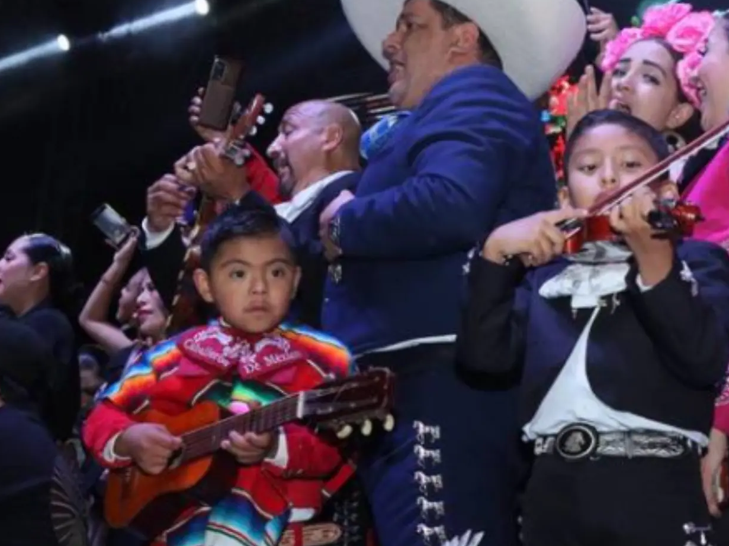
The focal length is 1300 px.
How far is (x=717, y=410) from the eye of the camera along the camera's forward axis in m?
2.43

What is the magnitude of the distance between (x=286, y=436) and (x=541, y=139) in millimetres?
825

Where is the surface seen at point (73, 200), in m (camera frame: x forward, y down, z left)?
(8.50, -0.47, 1.89)

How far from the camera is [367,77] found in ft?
27.0

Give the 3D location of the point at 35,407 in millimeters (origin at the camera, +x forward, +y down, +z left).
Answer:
(4069, 417, 1021)

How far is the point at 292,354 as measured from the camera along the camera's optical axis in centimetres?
274

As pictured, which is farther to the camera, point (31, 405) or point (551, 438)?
point (31, 405)

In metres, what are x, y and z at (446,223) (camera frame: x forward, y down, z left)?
(2.48, -0.09, -0.16)

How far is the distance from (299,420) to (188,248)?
105 cm

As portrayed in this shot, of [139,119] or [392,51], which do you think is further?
[139,119]

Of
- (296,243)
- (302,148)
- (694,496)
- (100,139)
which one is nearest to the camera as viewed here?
(694,496)

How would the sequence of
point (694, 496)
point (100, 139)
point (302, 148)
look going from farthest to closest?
point (100, 139), point (302, 148), point (694, 496)

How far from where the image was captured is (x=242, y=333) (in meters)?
2.82

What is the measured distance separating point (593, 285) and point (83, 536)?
6.78 ft

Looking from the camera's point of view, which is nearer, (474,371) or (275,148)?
(474,371)

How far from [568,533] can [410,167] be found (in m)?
0.86

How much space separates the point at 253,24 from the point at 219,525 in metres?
6.50

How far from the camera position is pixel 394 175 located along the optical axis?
8.97ft

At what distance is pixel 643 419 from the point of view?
2.23 metres

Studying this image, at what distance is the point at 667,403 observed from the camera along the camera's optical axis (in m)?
2.25

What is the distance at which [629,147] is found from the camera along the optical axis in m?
2.46

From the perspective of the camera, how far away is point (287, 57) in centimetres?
871

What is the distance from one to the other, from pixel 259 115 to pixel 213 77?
199mm
